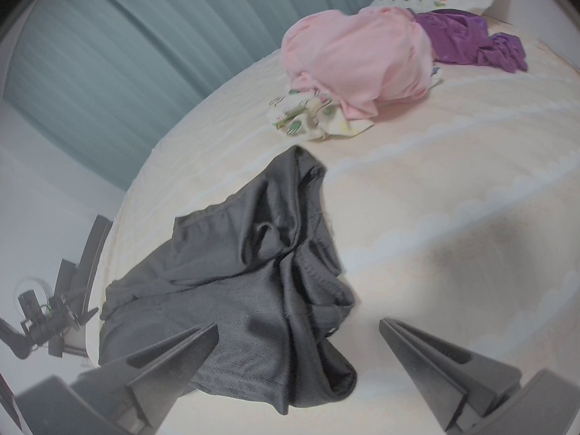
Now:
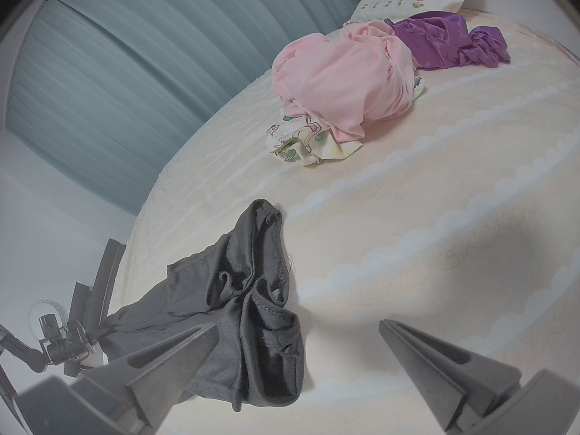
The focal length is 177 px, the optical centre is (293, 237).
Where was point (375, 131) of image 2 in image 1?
[388, 113]
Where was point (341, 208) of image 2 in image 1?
[346, 187]
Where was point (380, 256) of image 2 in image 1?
[389, 242]
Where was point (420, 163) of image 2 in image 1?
[434, 149]
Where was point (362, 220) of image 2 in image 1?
[369, 201]
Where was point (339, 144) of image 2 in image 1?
[349, 120]
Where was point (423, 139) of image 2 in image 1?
[438, 127]
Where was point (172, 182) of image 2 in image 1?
[165, 157]
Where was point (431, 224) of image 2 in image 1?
[445, 213]
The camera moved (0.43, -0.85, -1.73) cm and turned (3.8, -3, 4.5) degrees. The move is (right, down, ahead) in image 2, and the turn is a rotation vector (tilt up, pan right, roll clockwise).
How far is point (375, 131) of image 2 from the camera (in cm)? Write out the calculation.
In image 1: (388, 113)
Lens distortion: too large to triangulate
Estimated depth: about 16.6 cm
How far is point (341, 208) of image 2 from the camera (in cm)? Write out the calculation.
In image 1: (346, 187)
Lens distortion: small
Corrected for the turn = (346, 187) rotated by (-3.8, 3, -4.5) degrees = (352, 194)
Parallax in y = 194 - 208 = -14 px
Pixels from centre = 194 - 237 = -43 px
Depth = (focal length * move down - pixels from centre * move ahead) / parallax = (177 * (-0.85) - (-43) * (-1.73)) / (-14) = (-150.45 - 74.39) / (-14) = -224.84 / (-14) = 16.1 cm
